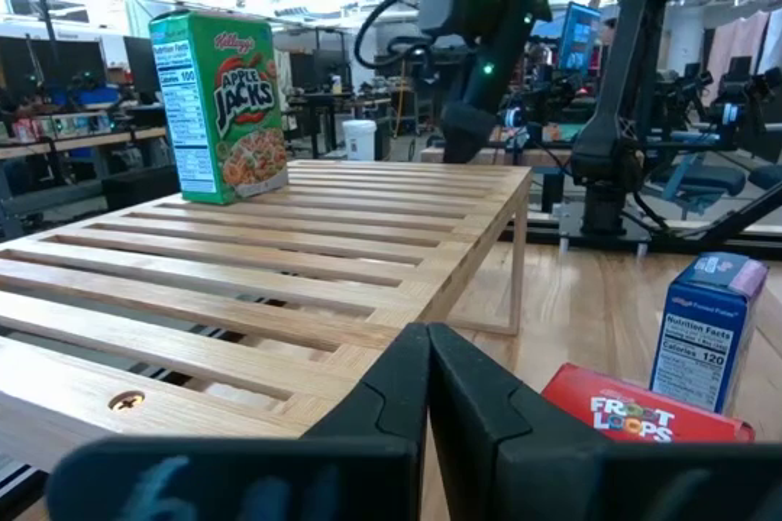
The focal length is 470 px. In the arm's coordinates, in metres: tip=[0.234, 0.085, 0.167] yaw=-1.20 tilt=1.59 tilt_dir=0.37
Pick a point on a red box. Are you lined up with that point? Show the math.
Red box: at (635, 414)
Spot straight below the gripper: (433, 397)
Error right in the picture ~ 0.079 m
Error up in the picture ~ 0.051 m, ignoring height (the point only appears below the landing spot because of the viewpoint)
Picture right, in the arm's axes = (cos(yaw), sin(yaw)) = (cos(-1.20), sin(-1.20)) = (0.362, -0.932)
Picture up, in the arm's axes = (-sin(yaw), cos(yaw)) = (0.932, 0.362)
Move = error right * picture right + error up * picture up = 0.079 * (0.362, -0.932) + 0.051 * (0.932, 0.362) = (0.076, -0.055) m
Goal = tip + move = (0.234, 0.085) + (0.076, -0.055) = (0.310, 0.030) m
Length of the move = sqrt(0.076**2 + (-0.055)**2) = 0.094 m
Lined up (within 0.02 m)? 0.094 >= 0.02, so no
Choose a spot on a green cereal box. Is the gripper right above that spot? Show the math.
Green cereal box: at (213, 49)
Spot straight below the gripper: (433, 397)
Error right in the picture ~ -0.119 m
Error up in the picture ~ 0.230 m
Picture right, in the arm's axes = (cos(yaw), sin(yaw)) = (cos(-1.20), sin(-1.20)) = (0.362, -0.932)
Picture up, in the arm's axes = (-sin(yaw), cos(yaw)) = (0.932, 0.362)
Move = error right * picture right + error up * picture up = -0.119 * (0.362, -0.932) + 0.230 * (0.932, 0.362) = (0.171, 0.194) m
Goal = tip + move = (0.234, 0.085) + (0.171, 0.194) = (0.405, 0.279) m
Length of the move = sqrt(0.171**2 + 0.194**2) = 0.259 m
Lined up (within 0.02 m)? 0.259 >= 0.02, so no
